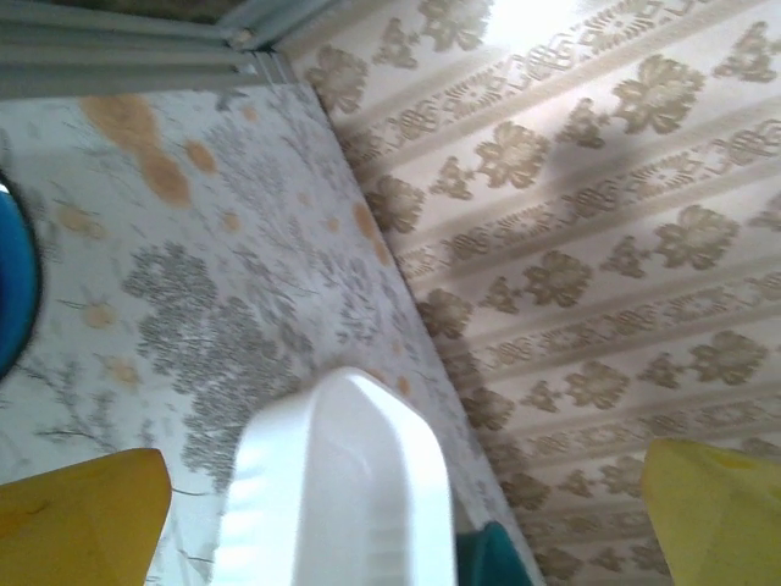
### If the image were rotated a full 360 degrees, which side would the small blue cup at pixel column 12, row 293 be on, left or right?
left

### Suppose the lens faces north horizontally: is the small blue cup at pixel column 12, row 293 more to the west or east of the image centre?
west

